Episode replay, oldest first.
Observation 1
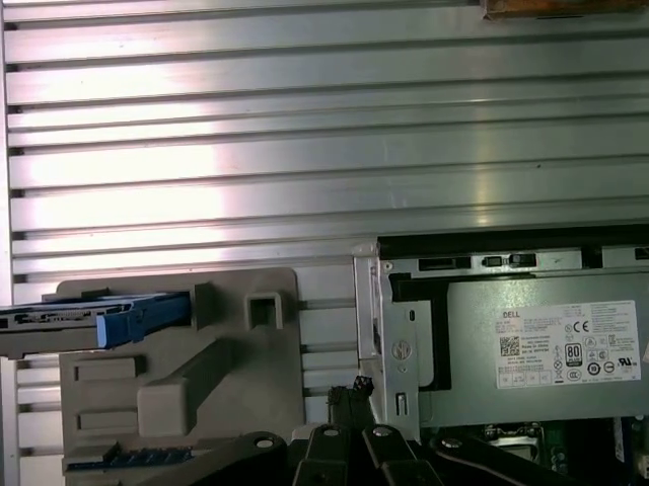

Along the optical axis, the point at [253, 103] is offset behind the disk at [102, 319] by 168 millimeters.
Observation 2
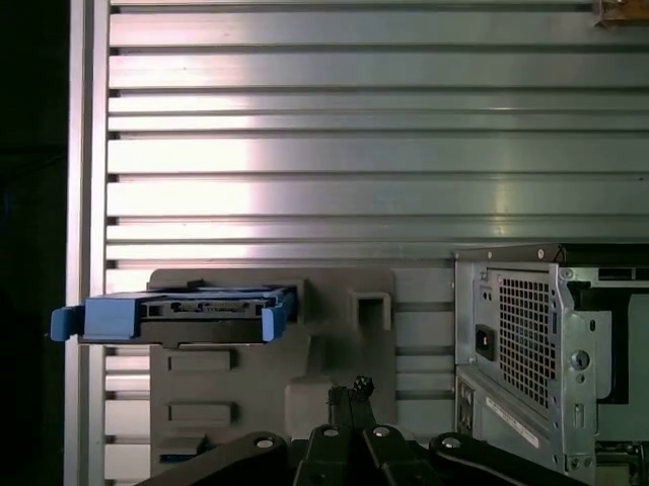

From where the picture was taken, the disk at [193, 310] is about 212 millimeters away.
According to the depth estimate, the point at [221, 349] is 349 millimeters from the camera.
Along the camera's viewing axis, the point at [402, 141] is 366 millimeters out.
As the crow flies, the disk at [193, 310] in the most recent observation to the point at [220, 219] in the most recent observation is 166 millimeters.
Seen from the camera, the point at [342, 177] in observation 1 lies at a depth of 371 millimeters.
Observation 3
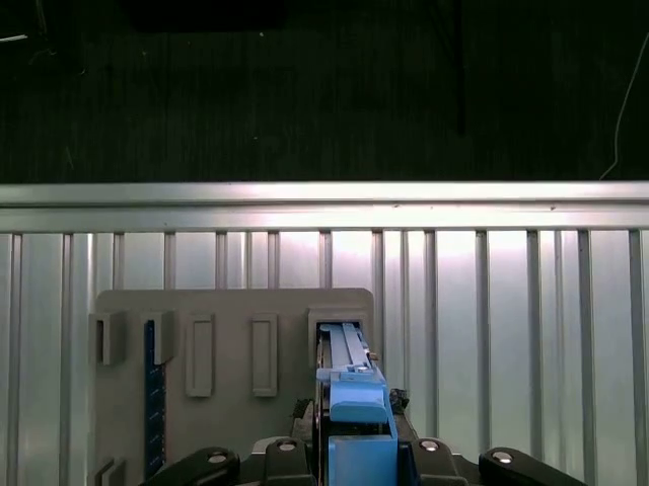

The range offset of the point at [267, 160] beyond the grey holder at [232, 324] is 831 millimeters.
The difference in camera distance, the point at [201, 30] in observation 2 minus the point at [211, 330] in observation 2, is 161 millimeters.
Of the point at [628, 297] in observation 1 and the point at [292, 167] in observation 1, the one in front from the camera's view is the point at [628, 297] in observation 1.
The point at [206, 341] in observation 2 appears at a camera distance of 208 millimeters.
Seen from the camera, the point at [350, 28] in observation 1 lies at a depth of 373 millimeters.
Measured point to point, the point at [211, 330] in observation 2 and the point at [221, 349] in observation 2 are 151 millimeters apart.
